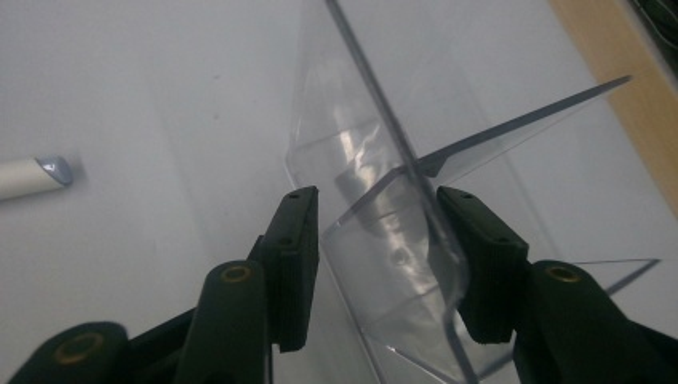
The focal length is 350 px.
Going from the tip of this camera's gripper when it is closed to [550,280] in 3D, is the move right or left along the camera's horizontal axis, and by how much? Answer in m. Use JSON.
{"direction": "right", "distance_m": 0.031}

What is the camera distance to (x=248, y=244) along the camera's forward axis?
144 mm

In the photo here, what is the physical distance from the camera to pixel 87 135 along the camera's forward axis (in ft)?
0.462

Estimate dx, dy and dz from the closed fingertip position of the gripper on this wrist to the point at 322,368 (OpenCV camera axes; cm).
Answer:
(-1.5, 6.4, 2.6)

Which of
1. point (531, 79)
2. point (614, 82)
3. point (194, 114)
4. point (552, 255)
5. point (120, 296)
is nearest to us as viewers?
point (120, 296)

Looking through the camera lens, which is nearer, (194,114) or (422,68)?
(194,114)

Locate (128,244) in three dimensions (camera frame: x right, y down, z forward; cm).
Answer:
(-8.1, 2.0, 13.4)

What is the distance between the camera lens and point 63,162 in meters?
0.130

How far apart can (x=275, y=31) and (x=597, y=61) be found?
0.220 meters

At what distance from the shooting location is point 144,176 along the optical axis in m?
0.142

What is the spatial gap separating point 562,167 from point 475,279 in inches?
6.05

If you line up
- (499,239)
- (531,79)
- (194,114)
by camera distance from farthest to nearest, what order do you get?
(531,79) > (194,114) > (499,239)

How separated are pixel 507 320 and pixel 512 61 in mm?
178

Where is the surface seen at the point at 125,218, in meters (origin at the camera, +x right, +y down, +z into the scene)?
(-0.084, 0.011, 0.136)

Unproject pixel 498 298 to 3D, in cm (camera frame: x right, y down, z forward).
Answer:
(3.3, 2.2, 7.2)

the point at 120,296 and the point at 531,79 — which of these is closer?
the point at 120,296

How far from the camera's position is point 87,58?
0.487ft

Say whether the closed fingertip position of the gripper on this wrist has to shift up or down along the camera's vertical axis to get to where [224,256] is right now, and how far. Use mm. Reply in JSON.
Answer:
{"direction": "down", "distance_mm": 20}

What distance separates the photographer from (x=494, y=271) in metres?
0.070

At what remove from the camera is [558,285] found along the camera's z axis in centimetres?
6.4

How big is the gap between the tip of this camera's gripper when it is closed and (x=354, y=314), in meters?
0.056

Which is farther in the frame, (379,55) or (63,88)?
(379,55)

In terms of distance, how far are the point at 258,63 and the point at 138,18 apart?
57 millimetres

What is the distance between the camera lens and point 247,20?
0.559ft

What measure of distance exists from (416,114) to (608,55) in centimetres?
17.3

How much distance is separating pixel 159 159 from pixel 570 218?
0.203 meters

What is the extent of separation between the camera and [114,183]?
13.9 centimetres
